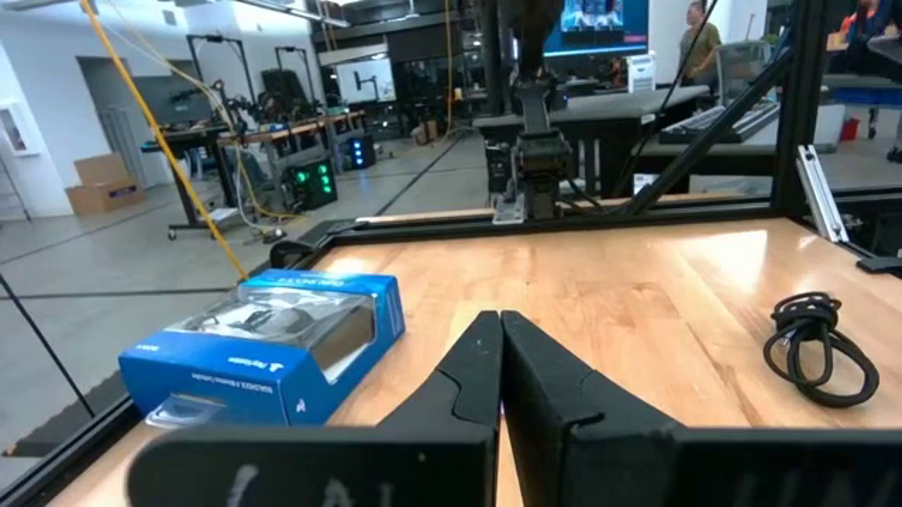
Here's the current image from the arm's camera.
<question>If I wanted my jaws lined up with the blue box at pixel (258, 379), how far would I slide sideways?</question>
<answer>0.151 m left.</answer>
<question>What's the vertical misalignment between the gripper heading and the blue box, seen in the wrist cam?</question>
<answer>0.137 m down.</answer>
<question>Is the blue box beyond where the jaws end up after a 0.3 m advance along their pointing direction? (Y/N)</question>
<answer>N.</answer>
